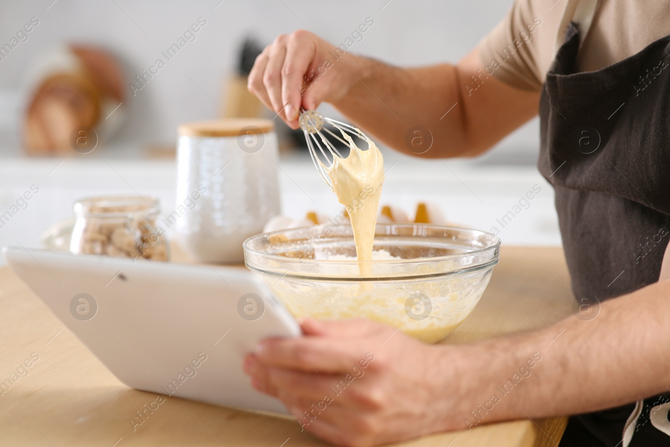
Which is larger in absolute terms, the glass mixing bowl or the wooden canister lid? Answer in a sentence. That would be the glass mixing bowl.
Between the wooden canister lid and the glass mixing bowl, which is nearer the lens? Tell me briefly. Going with the glass mixing bowl.
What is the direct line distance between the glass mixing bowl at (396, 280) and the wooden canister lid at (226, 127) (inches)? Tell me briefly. Around 16.8 inches.
